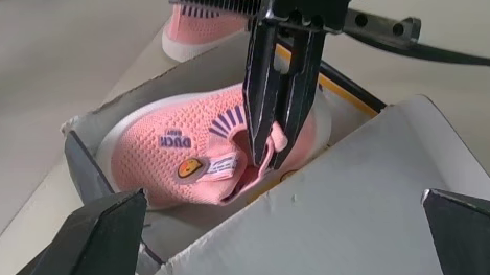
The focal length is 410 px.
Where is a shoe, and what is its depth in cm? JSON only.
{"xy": [182, 150], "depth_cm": 25.3}
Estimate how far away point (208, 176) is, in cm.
25.5
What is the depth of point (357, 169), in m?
0.226
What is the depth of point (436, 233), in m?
0.095
